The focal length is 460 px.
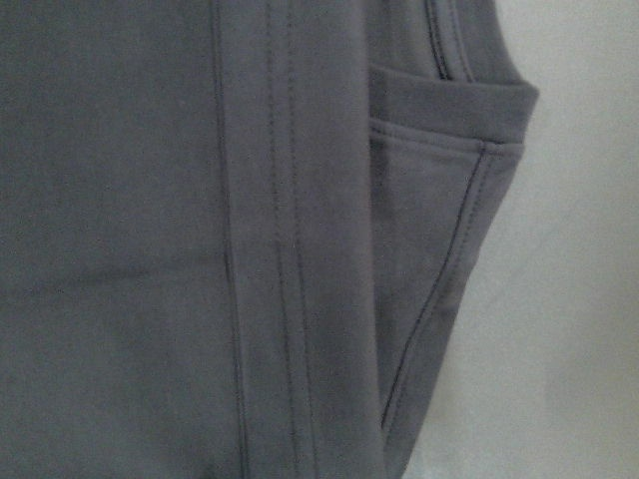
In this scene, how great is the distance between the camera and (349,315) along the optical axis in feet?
0.483

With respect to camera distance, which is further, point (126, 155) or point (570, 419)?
point (570, 419)

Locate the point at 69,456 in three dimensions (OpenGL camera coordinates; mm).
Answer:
(-78, -68, -142)

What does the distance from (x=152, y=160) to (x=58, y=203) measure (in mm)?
30

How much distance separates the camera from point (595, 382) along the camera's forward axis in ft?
0.559

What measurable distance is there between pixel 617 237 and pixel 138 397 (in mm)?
173

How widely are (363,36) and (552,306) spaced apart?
0.372 feet

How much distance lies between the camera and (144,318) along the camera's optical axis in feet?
0.470

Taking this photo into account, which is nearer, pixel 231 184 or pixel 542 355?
pixel 231 184

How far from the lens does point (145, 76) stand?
0.451ft

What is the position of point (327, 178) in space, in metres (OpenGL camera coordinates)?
(0.002, 0.019, -0.144)

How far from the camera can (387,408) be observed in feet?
0.517

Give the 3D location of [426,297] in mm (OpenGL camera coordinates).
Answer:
(36, -20, -155)

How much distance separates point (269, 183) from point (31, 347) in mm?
87

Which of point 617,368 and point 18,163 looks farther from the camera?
point 617,368

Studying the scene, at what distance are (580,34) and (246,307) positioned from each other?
145mm

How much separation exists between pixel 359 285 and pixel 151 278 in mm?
65

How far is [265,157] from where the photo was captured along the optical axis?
0.142m

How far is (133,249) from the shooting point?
0.461ft

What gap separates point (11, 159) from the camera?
13.4 cm

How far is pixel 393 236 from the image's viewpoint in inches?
6.00
